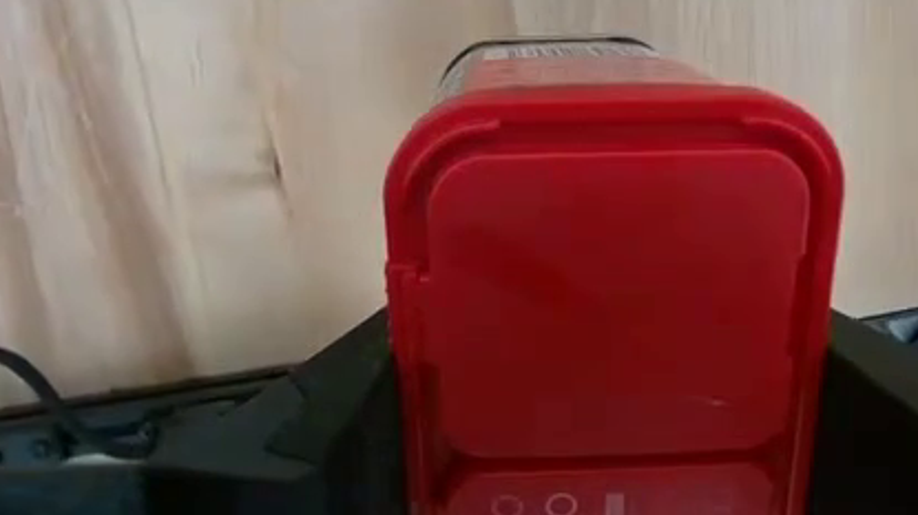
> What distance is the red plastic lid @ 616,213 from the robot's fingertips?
4.3 cm.
